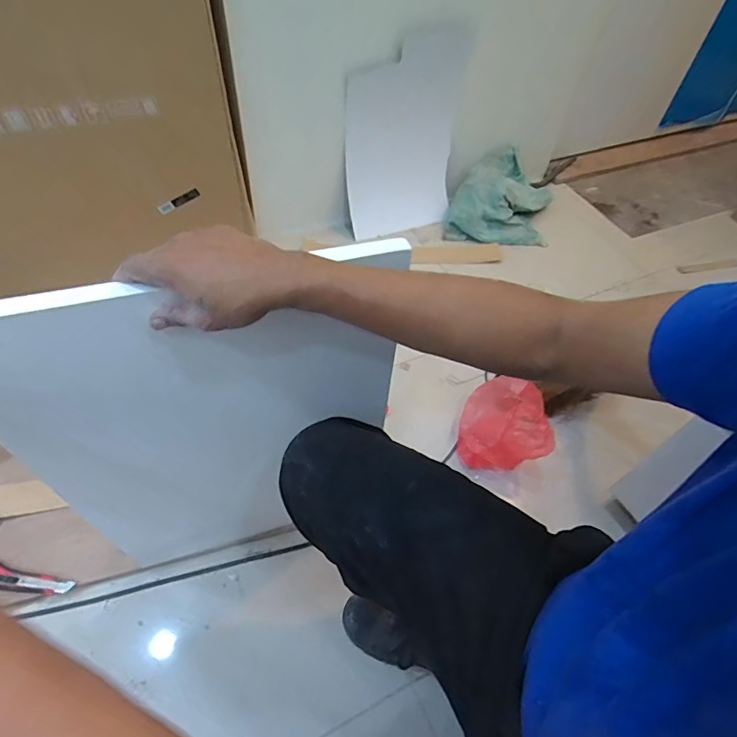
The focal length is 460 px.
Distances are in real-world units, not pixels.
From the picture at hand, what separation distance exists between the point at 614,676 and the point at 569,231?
1492 millimetres

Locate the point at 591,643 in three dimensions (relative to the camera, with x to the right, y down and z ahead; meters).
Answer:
(0.152, 0.188, 0.317)

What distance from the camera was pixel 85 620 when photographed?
0.771m

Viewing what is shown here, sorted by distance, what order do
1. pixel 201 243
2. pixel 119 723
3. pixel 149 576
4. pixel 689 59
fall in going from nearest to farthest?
1. pixel 119 723
2. pixel 201 243
3. pixel 149 576
4. pixel 689 59

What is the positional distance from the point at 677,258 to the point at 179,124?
144.8 centimetres

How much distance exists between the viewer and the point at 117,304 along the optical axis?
39.5 centimetres

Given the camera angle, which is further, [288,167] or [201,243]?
[288,167]

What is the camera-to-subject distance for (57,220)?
3.560ft

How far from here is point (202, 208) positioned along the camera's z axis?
46.50 inches

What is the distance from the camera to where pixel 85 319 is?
394 millimetres

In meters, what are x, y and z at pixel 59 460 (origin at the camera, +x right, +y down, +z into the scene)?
(-0.342, 0.102, 0.513)

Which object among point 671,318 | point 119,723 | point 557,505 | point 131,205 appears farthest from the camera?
point 131,205

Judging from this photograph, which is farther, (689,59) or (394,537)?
(689,59)

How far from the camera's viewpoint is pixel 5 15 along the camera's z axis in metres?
0.789

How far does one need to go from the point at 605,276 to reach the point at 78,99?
1402mm

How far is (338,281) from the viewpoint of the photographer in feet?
1.220

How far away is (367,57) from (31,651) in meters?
1.257

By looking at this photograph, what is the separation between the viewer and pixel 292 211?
57.24 inches

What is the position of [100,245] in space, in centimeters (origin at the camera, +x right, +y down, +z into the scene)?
(-67.7, -31.1, 116.9)

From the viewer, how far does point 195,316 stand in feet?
1.252

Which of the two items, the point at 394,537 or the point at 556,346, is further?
the point at 394,537

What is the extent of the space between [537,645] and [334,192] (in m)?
1.316

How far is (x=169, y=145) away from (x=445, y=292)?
94.2cm
